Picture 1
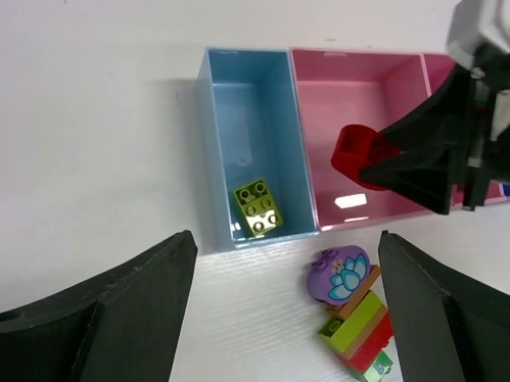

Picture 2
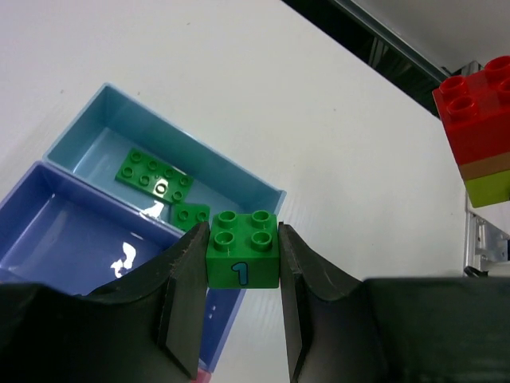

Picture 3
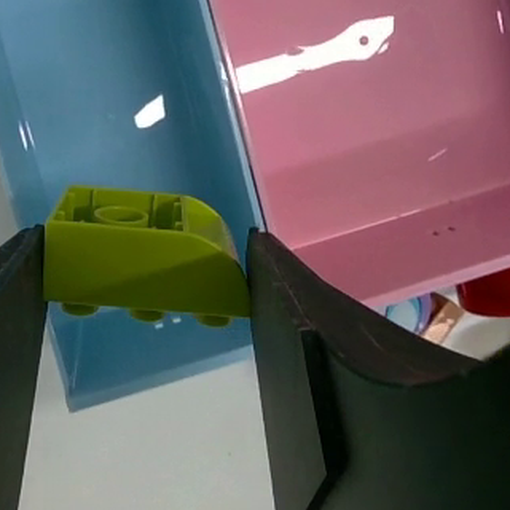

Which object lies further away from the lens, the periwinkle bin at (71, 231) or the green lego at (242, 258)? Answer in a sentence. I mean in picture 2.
Between the periwinkle bin at (71, 231) and the green lego at (242, 258), the greater distance from the camera belongs to the periwinkle bin.
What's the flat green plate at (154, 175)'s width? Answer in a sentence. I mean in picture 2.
The physical width of the flat green plate at (154, 175) comes out to 3.3 cm.
